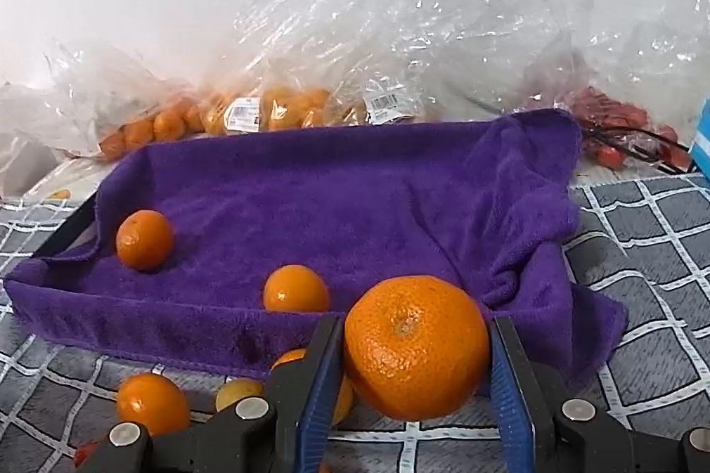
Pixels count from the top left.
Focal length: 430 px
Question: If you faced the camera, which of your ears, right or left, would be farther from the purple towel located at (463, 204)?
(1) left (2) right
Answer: (2) right

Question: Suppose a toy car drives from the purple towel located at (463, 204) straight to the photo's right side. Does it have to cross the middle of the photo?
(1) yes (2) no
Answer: (2) no

